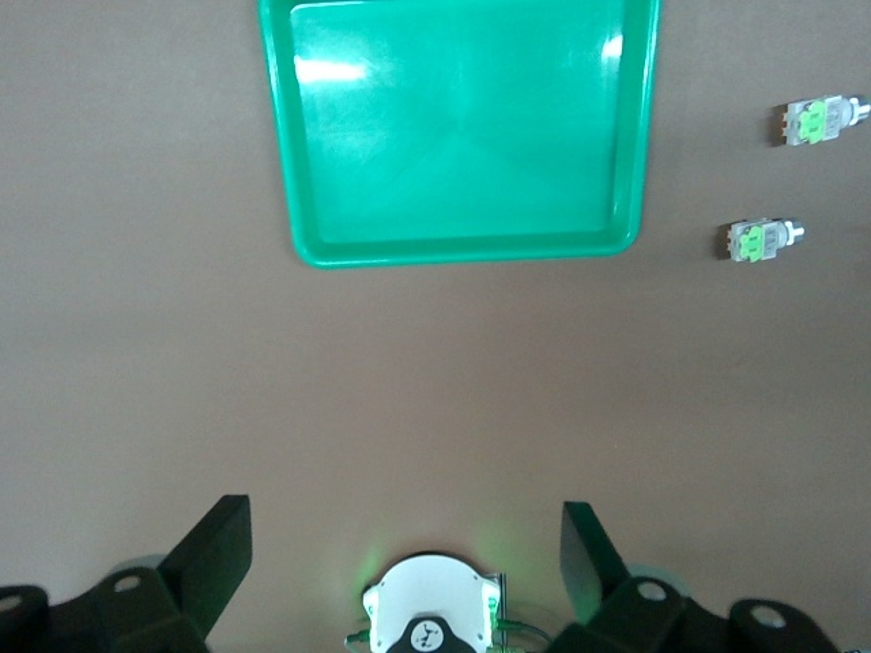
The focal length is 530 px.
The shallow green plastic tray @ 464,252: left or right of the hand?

right

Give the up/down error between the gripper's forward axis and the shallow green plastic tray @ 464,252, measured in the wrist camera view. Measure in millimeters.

109 up

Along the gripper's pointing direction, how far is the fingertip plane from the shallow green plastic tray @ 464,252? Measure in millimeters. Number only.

370

